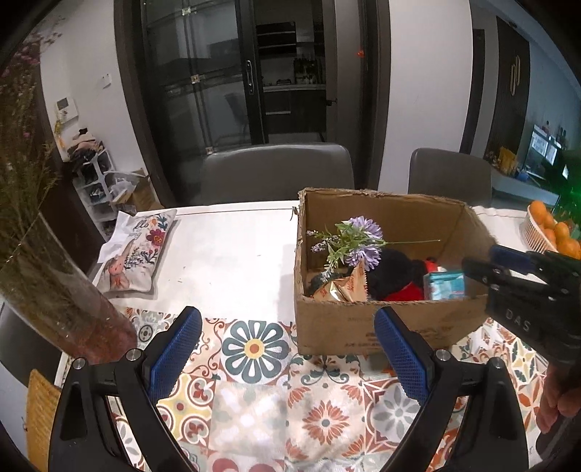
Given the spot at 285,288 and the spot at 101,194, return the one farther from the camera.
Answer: the spot at 101,194
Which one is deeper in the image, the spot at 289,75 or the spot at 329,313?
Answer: the spot at 289,75
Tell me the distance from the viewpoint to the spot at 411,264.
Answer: 10.1 inches
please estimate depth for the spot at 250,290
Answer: 13.5 inches
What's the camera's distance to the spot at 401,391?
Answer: 8.4 inches
